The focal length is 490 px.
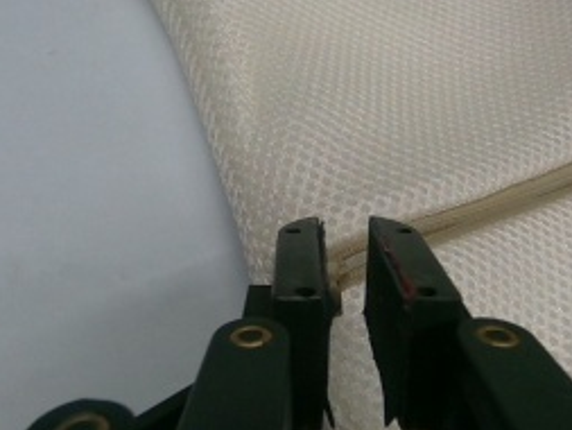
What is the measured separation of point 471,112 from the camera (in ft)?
0.59

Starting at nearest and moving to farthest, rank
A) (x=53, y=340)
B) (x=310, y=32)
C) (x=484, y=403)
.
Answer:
(x=484, y=403) → (x=53, y=340) → (x=310, y=32)

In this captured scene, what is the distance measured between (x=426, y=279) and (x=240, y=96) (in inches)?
3.97

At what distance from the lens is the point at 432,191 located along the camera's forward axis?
0.509 feet

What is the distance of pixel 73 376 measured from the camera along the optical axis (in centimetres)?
13.2

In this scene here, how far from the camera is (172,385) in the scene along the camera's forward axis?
13.4cm

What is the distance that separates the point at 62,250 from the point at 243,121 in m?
0.07

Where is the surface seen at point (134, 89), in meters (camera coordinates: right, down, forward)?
(-0.053, -0.044, 0.174)

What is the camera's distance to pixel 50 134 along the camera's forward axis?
162mm

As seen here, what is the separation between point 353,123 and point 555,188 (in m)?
0.07

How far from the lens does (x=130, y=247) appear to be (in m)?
0.15

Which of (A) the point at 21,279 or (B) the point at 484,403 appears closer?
(B) the point at 484,403

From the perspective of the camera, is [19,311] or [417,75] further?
[417,75]

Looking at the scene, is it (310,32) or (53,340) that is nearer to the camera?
(53,340)

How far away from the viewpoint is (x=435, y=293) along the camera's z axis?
7.7 cm

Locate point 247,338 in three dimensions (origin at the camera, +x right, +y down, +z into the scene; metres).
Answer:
(-0.006, 0.018, 0.072)

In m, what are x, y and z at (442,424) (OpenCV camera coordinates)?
(0.025, 0.034, 0.077)

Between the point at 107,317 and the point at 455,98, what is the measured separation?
0.14m

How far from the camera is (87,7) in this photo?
7.31 inches

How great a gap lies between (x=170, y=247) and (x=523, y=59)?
0.15 metres

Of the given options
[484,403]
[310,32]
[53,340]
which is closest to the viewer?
[484,403]

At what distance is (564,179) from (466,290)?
0.06 metres

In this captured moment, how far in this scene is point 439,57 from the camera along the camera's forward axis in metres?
0.19
